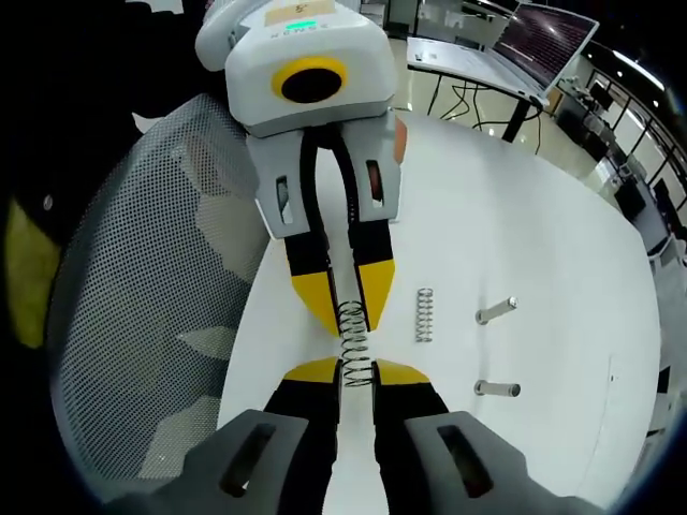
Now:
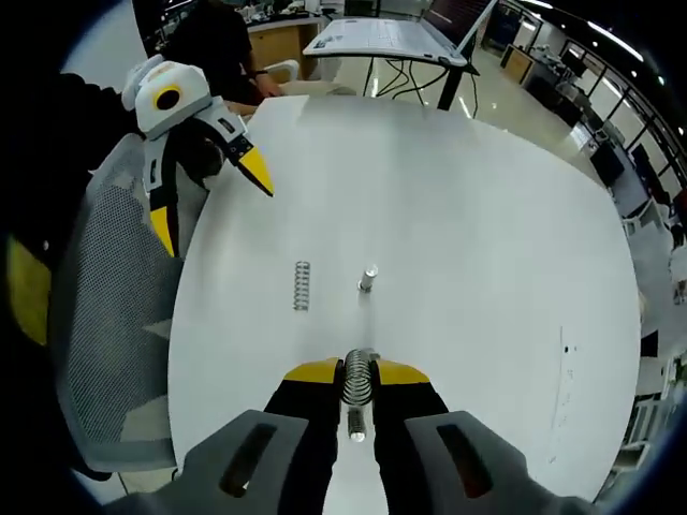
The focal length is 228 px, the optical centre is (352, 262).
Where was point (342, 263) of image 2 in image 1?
[462, 292]
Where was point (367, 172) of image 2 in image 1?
[471, 200]
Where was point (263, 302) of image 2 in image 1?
[378, 330]
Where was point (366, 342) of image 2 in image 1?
[480, 374]
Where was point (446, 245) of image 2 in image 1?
[539, 280]
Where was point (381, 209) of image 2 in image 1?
[489, 240]
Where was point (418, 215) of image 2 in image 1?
[517, 249]
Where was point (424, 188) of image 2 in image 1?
[518, 223]
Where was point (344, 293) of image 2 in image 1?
[464, 324]
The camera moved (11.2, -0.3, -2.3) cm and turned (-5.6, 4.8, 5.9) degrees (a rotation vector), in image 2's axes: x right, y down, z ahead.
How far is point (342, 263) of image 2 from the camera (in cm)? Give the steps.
Match in image 1: (462, 292)
Lens distortion: too large to triangulate
Depth by eye ≈ 25.8 cm
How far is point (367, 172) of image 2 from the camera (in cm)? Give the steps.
Match in image 1: (471, 200)
Lens distortion: too large to triangulate
Depth by eye ≈ 30.8 cm
